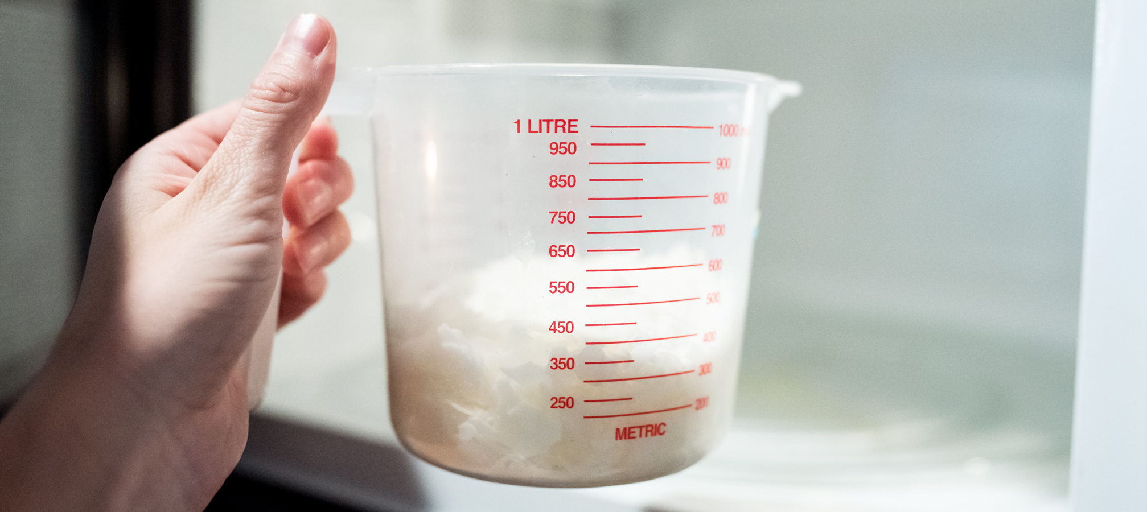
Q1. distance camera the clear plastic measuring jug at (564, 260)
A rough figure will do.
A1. 25 cm

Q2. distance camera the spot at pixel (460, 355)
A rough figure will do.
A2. 26 cm

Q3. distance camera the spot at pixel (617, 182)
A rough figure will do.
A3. 25 cm

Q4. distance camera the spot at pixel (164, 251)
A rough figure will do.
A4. 26 cm

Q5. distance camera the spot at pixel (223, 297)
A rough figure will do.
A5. 26 cm

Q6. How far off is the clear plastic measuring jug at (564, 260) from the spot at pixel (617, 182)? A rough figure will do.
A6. 3 cm

